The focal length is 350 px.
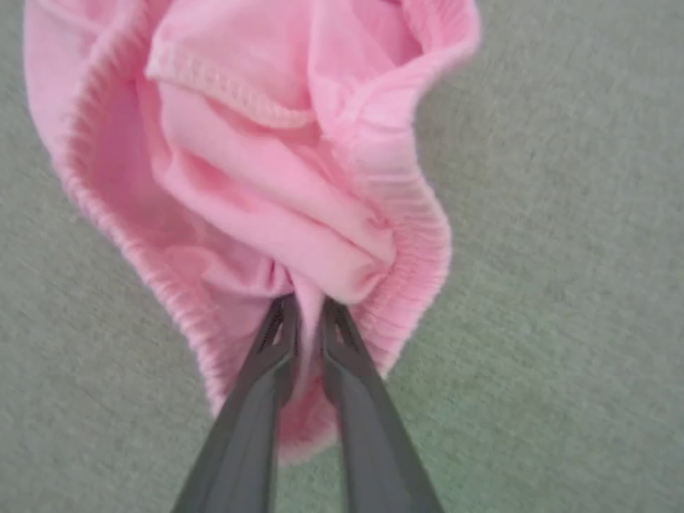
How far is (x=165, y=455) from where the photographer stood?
97mm

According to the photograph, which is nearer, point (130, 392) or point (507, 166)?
point (130, 392)

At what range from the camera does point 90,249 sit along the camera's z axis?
11.9 centimetres

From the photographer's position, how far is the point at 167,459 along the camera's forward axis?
0.097 m

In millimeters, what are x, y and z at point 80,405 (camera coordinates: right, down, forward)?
(-82, 47, 102)

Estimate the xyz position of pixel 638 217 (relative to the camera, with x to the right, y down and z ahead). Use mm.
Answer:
(99, -13, 124)

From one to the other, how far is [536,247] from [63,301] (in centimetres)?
16.8

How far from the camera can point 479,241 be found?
126mm

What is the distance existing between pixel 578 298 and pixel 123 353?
151mm

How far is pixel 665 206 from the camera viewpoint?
12.5 cm

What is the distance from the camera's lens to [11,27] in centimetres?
12.8

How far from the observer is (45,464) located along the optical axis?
101mm

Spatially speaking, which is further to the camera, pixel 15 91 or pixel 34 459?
pixel 15 91

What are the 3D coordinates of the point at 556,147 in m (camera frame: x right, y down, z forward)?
(0.080, -0.041, 0.138)

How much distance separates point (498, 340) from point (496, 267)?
0.025 m

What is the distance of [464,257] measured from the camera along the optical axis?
0.406 feet

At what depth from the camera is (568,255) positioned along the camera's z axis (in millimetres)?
126

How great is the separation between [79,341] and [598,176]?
7.51 inches

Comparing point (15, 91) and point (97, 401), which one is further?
point (15, 91)

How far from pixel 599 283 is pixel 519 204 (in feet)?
0.118

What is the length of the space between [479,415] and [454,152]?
86 mm
